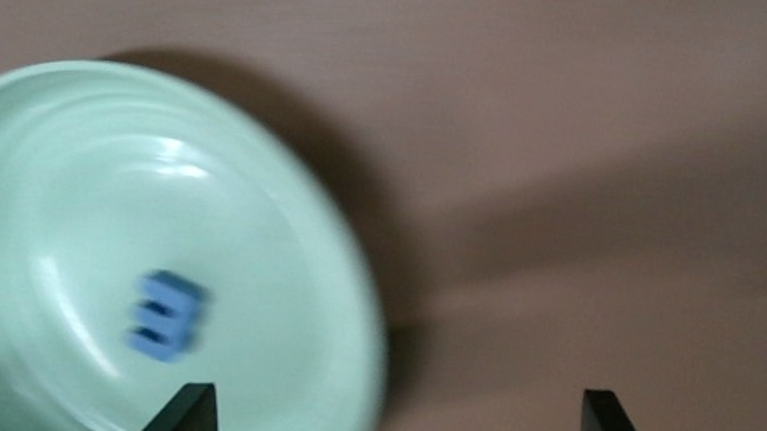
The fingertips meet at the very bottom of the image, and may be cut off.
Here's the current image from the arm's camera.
1. What's the distance from the claw tips to the pale mint-green plate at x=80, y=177?
A) 8.9 cm
B) 16.8 cm
B)
